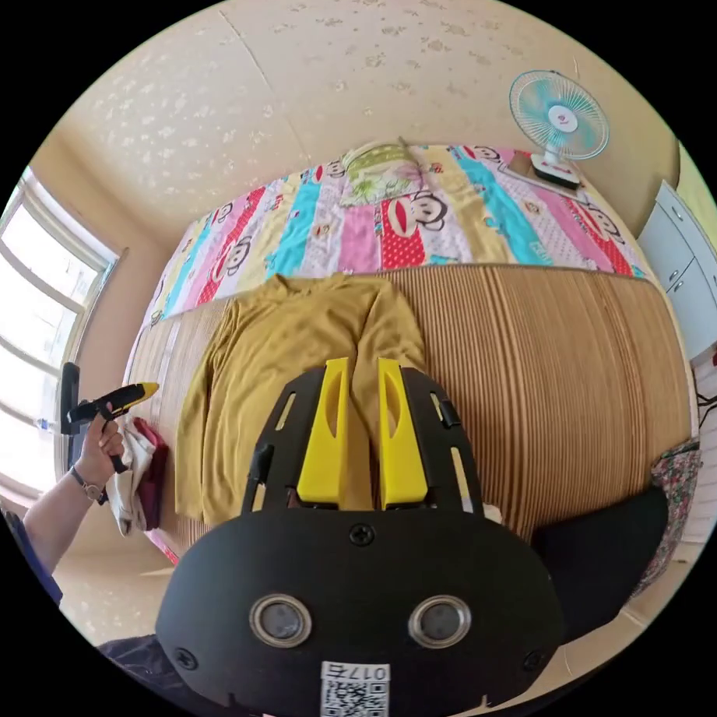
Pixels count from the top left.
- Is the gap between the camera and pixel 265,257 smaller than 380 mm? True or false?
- False
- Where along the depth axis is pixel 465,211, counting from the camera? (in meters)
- Pixel 465,211 sits about 0.491 m away.
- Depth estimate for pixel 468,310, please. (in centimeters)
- Roughly 40.2 cm from the viewpoint.
